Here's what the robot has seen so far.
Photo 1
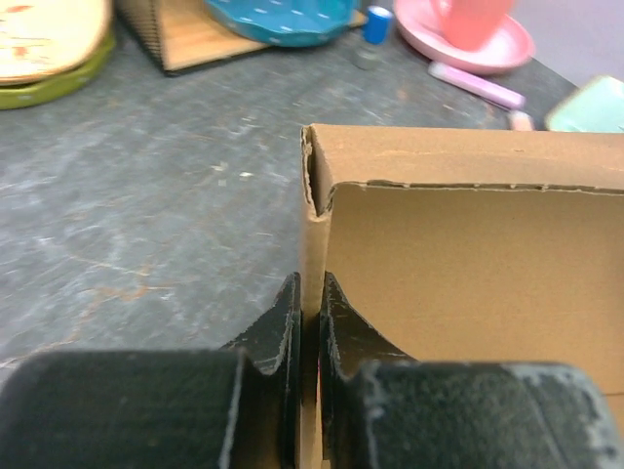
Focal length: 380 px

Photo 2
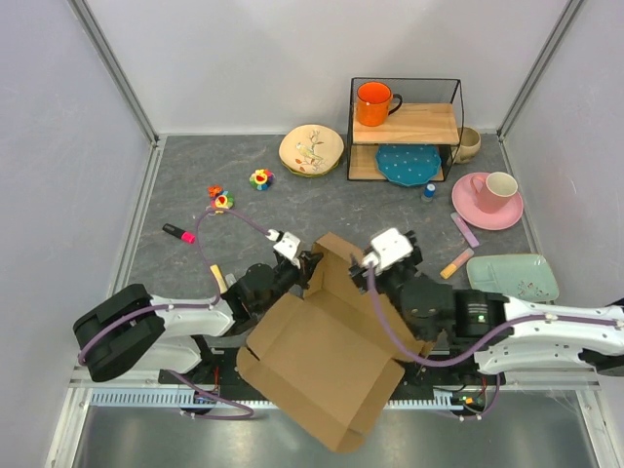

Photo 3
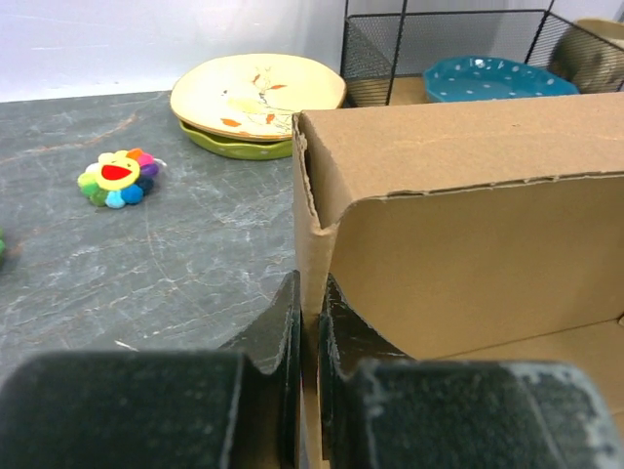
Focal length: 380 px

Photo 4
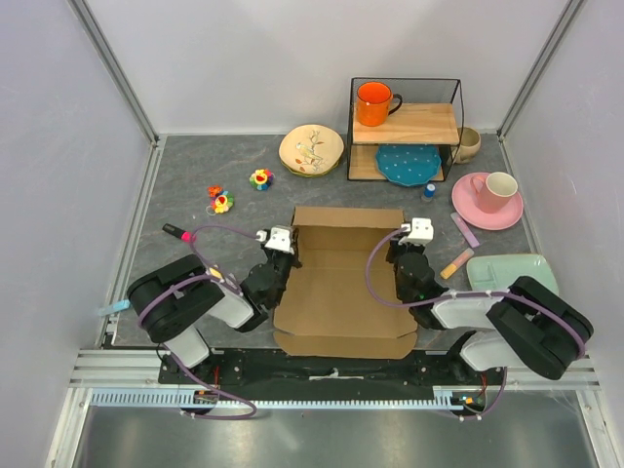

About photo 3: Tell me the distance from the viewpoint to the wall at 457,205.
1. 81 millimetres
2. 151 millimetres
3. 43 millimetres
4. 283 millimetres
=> 2
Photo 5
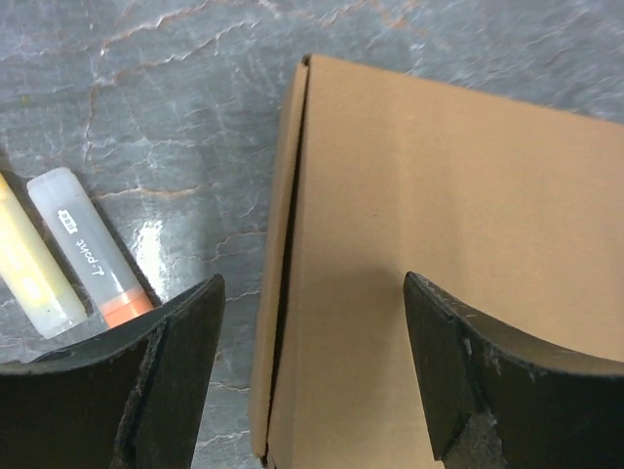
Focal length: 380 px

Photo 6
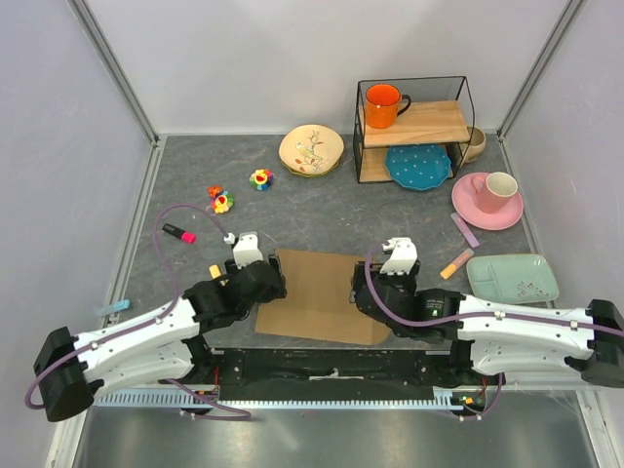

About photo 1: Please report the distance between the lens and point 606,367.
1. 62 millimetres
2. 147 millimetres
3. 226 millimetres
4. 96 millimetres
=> 3
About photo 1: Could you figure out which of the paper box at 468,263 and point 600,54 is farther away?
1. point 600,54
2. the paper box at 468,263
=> 1
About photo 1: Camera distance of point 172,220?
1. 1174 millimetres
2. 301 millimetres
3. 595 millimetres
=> 2
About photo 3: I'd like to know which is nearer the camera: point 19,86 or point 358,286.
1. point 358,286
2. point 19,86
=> 1
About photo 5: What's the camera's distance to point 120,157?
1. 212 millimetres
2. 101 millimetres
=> 1
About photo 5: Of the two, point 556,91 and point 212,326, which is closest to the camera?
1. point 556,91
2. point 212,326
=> 2
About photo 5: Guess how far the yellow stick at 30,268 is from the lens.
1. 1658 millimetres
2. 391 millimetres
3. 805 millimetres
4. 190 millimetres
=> 4
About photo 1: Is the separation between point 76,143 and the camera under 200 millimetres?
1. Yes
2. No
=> 2
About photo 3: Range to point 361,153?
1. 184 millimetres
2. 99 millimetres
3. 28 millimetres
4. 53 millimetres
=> 2
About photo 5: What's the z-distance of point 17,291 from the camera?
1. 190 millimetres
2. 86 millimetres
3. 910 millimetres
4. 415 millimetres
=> 1
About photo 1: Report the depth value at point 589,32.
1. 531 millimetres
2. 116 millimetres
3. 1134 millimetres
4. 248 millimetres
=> 1
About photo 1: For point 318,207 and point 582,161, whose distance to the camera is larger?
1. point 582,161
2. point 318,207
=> 1
